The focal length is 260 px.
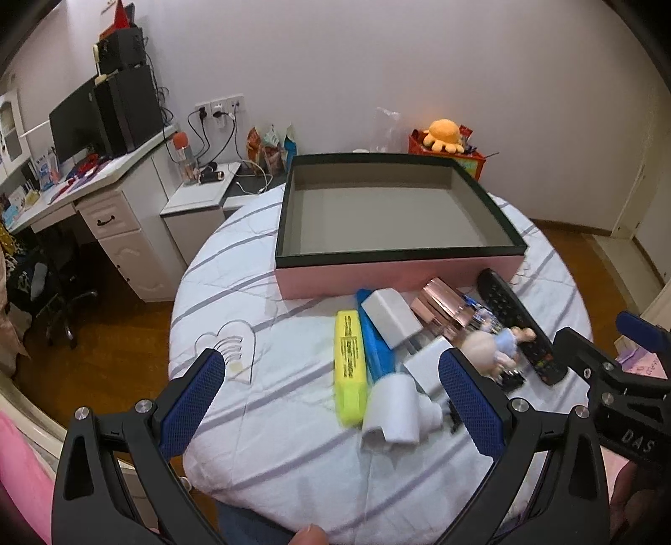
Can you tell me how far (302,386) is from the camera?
0.672 ft

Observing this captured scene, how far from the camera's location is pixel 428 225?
34.2 centimetres

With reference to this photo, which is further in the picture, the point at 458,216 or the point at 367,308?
the point at 458,216

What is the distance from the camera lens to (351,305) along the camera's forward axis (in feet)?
0.851

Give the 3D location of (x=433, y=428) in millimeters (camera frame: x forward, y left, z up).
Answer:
(172, -84, -124)

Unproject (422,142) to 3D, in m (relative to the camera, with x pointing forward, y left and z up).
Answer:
(1.009, -0.425, 0.606)

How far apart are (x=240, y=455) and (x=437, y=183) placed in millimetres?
476

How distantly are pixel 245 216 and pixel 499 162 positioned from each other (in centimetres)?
147.2

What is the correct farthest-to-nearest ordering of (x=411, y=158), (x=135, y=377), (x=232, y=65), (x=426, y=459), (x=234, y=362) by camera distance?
(x=135, y=377) → (x=232, y=65) → (x=411, y=158) → (x=234, y=362) → (x=426, y=459)

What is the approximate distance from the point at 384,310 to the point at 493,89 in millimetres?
1388

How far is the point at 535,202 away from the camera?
1347mm

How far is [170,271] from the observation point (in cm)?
102.4

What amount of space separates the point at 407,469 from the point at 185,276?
0.322 m

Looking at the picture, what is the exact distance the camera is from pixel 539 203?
134.4 cm

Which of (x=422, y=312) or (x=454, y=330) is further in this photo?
(x=422, y=312)

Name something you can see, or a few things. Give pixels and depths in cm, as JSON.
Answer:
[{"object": "black remote", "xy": [518, 323], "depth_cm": 20.5}, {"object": "doll", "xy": [494, 345], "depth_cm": 18.9}, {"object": "yellow highlighter", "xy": [349, 368], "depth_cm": 20.3}, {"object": "white bottle", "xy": [394, 415], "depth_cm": 14.8}, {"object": "blue pen", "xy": [375, 348], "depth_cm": 21.5}, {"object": "copper cylinder", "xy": [440, 306], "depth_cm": 21.7}]

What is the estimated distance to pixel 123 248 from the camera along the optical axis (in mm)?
837

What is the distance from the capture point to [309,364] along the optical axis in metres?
0.219
